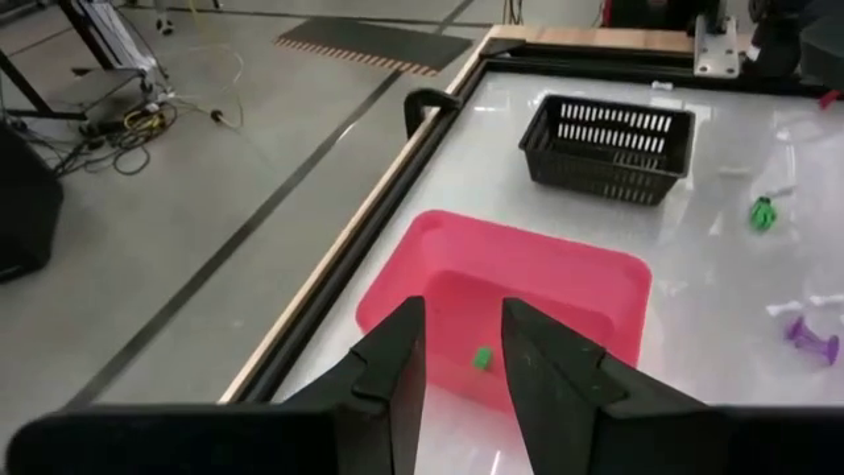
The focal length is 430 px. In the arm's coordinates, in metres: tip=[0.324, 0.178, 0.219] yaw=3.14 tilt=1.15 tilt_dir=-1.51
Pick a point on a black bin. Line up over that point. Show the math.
Black bin: at (608, 149)
Going straight down, the gripper lands: below the image
Offset right in the image: about 0.172 m
Offset up in the image: about 0.357 m
Image right, in the arm's axes = (cos(yaw), sin(yaw)) = (cos(3.14), sin(3.14)) = (-1.000, 0.002)
Image up, in the arm's axes = (-sin(yaw), cos(yaw)) = (-0.002, -1.000)
Move = offset right * image right + offset up * image up = 0.172 * (-1.000, 0.002) + 0.357 * (-0.002, -1.000) = (-0.173, -0.357) m
Goal = tip + move = (0.324, 0.178) + (-0.173, -0.357) = (0.151, -0.179) m
Length of the move = sqrt((-0.173)^2 + (-0.357)^2) = 0.397 m
Lined up to begin with (within 0.02 m)? 0.397 >= 0.02, so no
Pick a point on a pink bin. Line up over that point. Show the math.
Pink bin: at (467, 261)
Going straight down, the gripper lands: below the image
Offset right in the image: about -0.001 m
Offset up in the image: about 0.197 m
Image right, in the arm's axes = (cos(yaw), sin(yaw)) = (cos(3.14), sin(3.14)) = (-1.000, 0.002)
Image up, in the arm's axes = (-sin(yaw), cos(yaw)) = (-0.002, -1.000)
Move = offset right * image right + offset up * image up = -0.001 * (-1.000, 0.002) + 0.197 * (-0.002, -1.000) = (0.001, -0.197) m
Goal = tip + move = (0.324, 0.178) + (0.001, -0.197) = (0.325, -0.019) m
Length of the move = sqrt(0.001^2 + (-0.197)^2) = 0.197 m
Lined up to begin with (within 0.02 m)? 0.197 >= 0.02, so no
